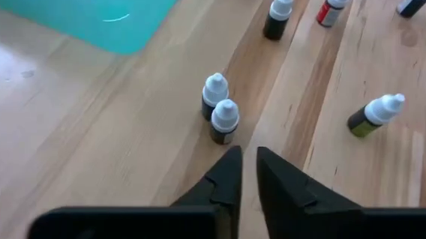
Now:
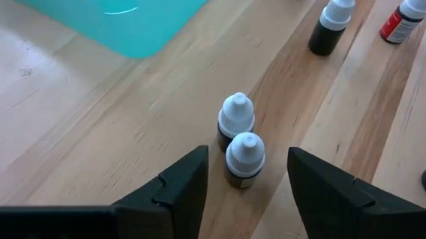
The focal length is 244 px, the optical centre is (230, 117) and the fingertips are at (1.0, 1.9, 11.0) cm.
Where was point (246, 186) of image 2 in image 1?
[227, 141]
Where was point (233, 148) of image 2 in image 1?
[217, 111]
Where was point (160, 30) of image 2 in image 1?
[144, 29]
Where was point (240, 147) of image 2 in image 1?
[222, 109]
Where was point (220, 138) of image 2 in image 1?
[203, 109]
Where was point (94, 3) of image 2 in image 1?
[93, 14]
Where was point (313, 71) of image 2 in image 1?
[268, 53]
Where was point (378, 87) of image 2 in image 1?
[317, 61]
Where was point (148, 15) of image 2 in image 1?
[136, 18]
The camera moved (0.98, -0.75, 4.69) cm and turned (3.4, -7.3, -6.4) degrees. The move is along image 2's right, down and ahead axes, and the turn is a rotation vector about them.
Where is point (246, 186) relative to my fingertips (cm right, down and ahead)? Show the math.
Match in image 1: (227, 141)
Lens distortion: small
With the camera's turn undone = (227, 141) rotated by (-3.4, 7.3, 6.4) degrees = (255, 157)
Parallax in y = 157 - 186 = -29 px
Pixels from centre = 157 - 117 = 40 px
Depth = (focal length * move down - pixels from centre * move ahead) / parallax = (244 * (-0.75) - 40 * 4.69) / (-29) = (-183 - 187.6) / (-29) = -370.6 / (-29) = 12.8 cm
Right of the camera = (x - centre x) * depth / focal length = (246 - 230) * 12.8 / 244 = 0.8 cm
Down from the camera = (y - centre y) * depth / focal length = (186 - 117) * 12.8 / 244 = 3.6 cm
From the fingertips = (right, down, depth) - fingertips = (0.8, 3.6, 12.8) - (1.0, 1.9, 11.0) = (-0.2, 1.7, 1.8) cm
Would the fingertips close on that exact spot? no
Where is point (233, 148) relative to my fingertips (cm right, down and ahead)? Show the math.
Match in image 1: (217, 111)
Lens distortion: small
With the camera's turn undone = (217, 111) rotated by (-3.4, 7.3, 6.4) degrees = (248, 126)
Parallax in y = 126 - 148 = -22 px
Pixels from centre = 126 - 117 = 9 px
Depth = (focal length * move down - pixels from centre * move ahead) / parallax = (244 * (-0.75) - 9 * 4.69) / (-22) = (-183 - 42.21) / (-22) = -225.21 / (-22) = 10.2 cm
Right of the camera = (x - centre x) * depth / focal length = (233 - 230) * 10.2 / 244 = 0.1 cm
Down from the camera = (y - centre y) * depth / focal length = (148 - 117) * 10.2 / 244 = 1.3 cm
From the fingertips = (right, down, depth) - fingertips = (0.1, 1.3, 10.2) - (1.0, 1.9, 11.0) = (-0.9, -0.6, -0.8) cm
Would the fingertips close on that exact spot? yes
